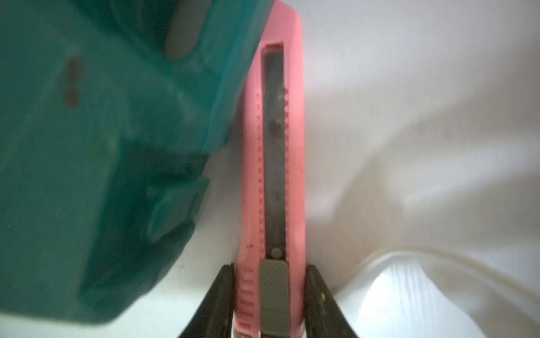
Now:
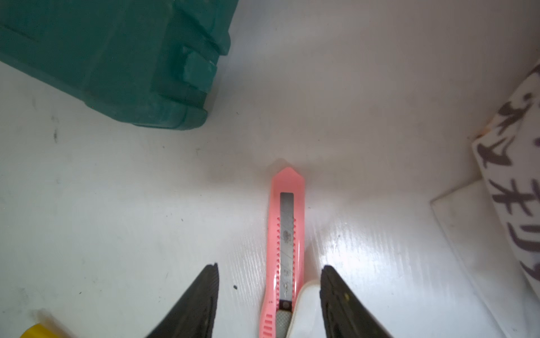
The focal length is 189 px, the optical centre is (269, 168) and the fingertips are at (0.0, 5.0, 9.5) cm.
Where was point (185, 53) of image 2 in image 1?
[151, 199]
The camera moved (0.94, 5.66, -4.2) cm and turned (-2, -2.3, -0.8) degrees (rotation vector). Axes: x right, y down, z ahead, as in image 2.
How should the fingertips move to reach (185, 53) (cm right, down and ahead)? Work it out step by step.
In image 1: (151, 199)
Lens distortion: small
Corrected for the turn = (151, 199) rotated by (2, 2.3, 0.8) degrees = (161, 190)
Shift in y = 190 - 53 = 137 px
Pixels from centre = 190 - 168 = 22 px
Depth = (focal length × move down - pixels from centre × move ahead) / shift = (189 × 5.66 - 22 × (-4.2)) / 137 = (1069.74 - (-92.4)) / 137 = 1162.14 / 137 = 8.5 cm
Right of the camera ≈ -3.8 cm
Down from the camera ≈ -4.8 cm
Offset = (right, down, depth) - fingertips = (-3.8, -4.8, 8.5) - (0.0, 5.0, 9.5) = (-3.8, -9.8, -1.0) cm
Would closing now pinch that exact spot? no
